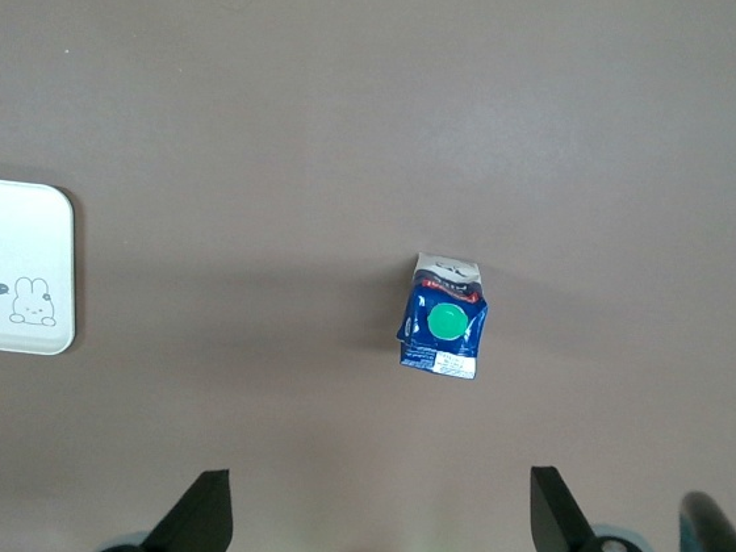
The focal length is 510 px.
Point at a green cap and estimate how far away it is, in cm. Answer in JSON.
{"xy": [447, 318], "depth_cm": 44.8}
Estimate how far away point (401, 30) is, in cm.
59.0
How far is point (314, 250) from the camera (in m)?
0.64
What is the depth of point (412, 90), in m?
0.60
